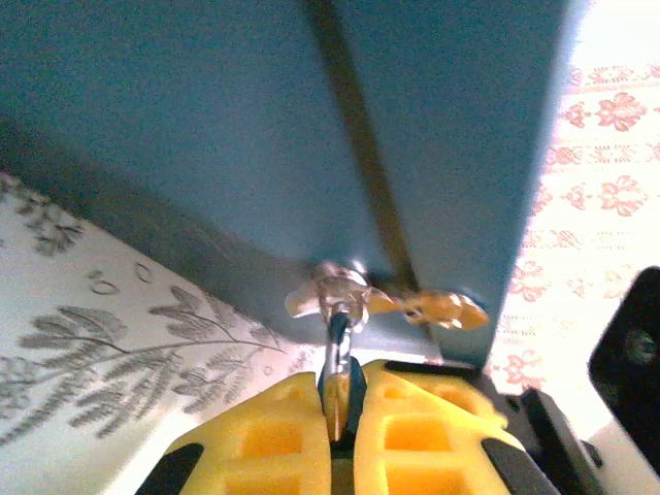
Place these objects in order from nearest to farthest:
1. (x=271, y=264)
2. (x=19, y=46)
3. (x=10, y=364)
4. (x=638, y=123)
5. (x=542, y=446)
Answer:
1. (x=19, y=46)
2. (x=10, y=364)
3. (x=271, y=264)
4. (x=542, y=446)
5. (x=638, y=123)

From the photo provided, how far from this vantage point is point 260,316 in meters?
0.127

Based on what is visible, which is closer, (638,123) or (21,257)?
(21,257)

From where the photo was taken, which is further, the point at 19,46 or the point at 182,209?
the point at 182,209

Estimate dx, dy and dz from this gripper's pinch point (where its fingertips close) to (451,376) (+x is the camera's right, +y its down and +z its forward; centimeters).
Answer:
(3.6, 0.7, 3.5)

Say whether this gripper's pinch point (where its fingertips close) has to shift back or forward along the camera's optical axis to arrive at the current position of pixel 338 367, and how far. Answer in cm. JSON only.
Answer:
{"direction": "back", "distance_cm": 1.7}

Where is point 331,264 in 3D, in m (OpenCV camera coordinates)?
(0.000, 0.003, 0.079)

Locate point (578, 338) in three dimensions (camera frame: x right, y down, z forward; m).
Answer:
(0.375, 0.139, 0.610)

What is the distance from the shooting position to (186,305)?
0.102m

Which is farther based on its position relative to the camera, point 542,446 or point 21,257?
point 542,446

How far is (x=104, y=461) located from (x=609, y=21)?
83.6 cm

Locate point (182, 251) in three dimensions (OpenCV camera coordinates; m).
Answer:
(-0.032, 0.001, 0.085)

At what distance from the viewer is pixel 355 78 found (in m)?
0.039

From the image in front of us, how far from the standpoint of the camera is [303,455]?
6.1 centimetres

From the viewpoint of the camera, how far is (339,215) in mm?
62

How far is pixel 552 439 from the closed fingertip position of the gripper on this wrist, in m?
0.075

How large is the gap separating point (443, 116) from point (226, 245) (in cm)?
5.1

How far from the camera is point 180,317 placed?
3.94 inches

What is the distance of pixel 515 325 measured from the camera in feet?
2.108

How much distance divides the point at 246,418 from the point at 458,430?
37 mm

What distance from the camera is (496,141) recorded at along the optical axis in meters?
0.043

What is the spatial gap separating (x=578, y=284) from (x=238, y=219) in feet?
2.255

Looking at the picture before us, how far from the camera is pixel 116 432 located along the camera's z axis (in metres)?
0.082

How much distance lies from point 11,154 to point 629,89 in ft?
2.725

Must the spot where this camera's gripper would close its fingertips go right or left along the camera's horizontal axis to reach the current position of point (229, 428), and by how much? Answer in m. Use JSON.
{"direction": "left", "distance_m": 0.020}

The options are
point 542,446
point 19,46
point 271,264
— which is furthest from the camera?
point 542,446

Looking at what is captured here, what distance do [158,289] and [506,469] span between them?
0.078 metres
